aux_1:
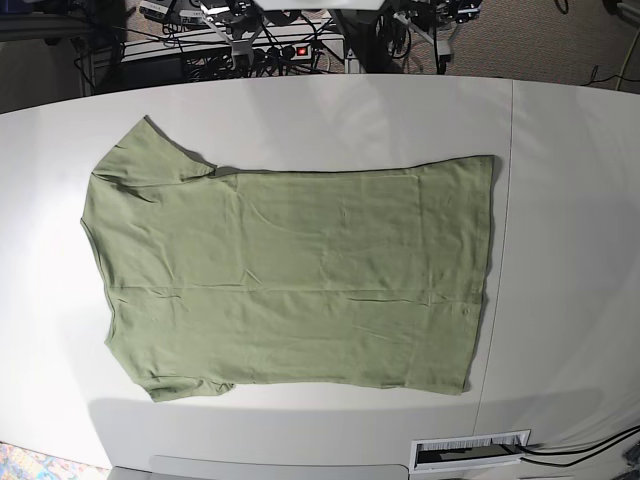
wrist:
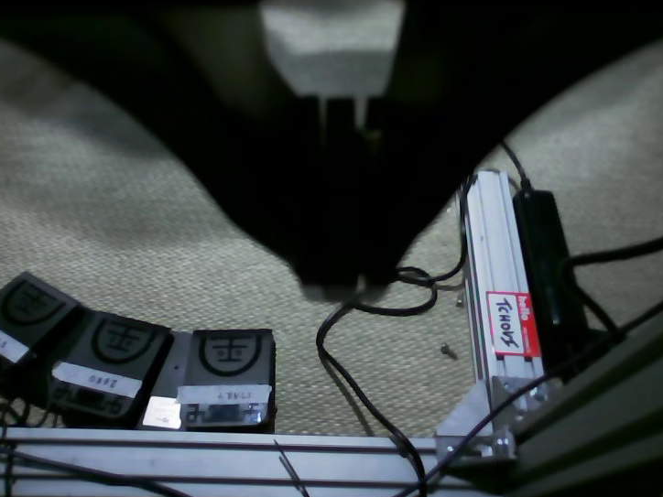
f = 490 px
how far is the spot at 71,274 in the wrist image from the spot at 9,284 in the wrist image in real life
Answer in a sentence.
It's about 2.7 in.

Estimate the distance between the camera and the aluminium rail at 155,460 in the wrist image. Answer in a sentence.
The aluminium rail at 155,460 in the wrist image sits about 19.0 in away.

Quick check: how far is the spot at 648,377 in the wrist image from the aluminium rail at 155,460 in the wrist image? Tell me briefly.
Around 16.8 in, point to point.

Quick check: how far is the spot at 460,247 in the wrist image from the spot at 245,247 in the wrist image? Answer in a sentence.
That's roughly 11.5 in.

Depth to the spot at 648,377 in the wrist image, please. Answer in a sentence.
The depth is 9.0 in.

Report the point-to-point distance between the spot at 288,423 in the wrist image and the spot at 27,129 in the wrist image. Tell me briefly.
Estimated: 24.2 in.

